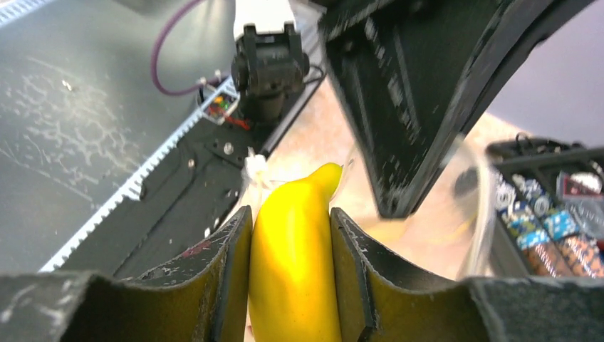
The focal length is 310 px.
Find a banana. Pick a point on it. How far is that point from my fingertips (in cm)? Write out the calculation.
Where the fingertips would meet: at (293, 215), depth ~ 14.9 cm
Banana: at (292, 279), depth ~ 11.0 cm
Ahead = object depth - fingertip depth = 11.0 - 14.9 = -3.9 cm
Right of the fingertips ~ 0.0 cm
Down from the fingertips ~ 1.8 cm
Straight-line distance = sqrt(ahead**2 + right**2 + down**2) = sqrt((-3.9)**2 + 0.0**2 + 1.8**2) = 4.3 cm
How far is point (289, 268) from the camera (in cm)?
11.2
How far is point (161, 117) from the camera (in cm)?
44.6
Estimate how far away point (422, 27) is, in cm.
10.2
